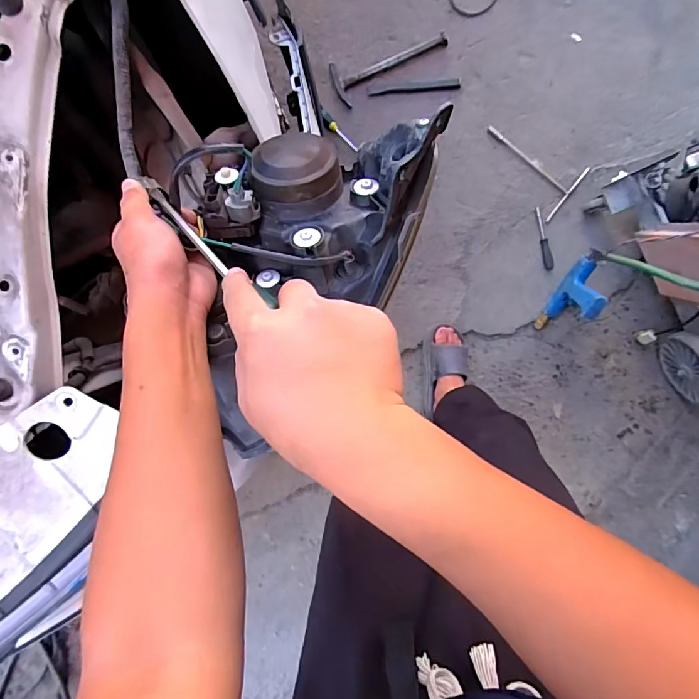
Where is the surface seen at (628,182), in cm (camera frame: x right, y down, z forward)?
(69.6, -41.6, 112.7)

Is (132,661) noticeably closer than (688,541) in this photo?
Yes

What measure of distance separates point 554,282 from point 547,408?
0.345 meters

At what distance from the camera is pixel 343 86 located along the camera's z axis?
3.914 ft

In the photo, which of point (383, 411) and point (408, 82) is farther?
point (408, 82)

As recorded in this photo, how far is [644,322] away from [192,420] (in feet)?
4.254

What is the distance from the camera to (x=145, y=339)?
33.7 centimetres

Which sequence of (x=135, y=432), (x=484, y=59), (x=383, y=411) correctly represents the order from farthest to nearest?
(x=484, y=59), (x=135, y=432), (x=383, y=411)

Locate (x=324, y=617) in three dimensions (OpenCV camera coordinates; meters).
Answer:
(-0.030, 0.325, 0.548)

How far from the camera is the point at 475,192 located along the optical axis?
48.27 inches

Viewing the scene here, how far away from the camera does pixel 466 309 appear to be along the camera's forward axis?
4.056ft

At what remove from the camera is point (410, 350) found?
1252mm

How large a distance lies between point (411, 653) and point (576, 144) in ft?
4.187

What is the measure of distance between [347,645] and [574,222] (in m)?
1.172

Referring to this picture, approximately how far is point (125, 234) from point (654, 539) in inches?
57.76

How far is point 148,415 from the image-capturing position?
1.042 feet

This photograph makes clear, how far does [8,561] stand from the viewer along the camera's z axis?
0.460m

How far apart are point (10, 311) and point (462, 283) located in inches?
40.78

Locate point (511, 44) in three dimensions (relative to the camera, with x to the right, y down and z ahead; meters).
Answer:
(0.424, -0.800, 1.186)

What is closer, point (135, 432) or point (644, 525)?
point (135, 432)

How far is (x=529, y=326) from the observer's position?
1.238 meters

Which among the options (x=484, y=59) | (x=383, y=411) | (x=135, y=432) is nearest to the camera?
(x=383, y=411)

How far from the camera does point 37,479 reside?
43.7 cm
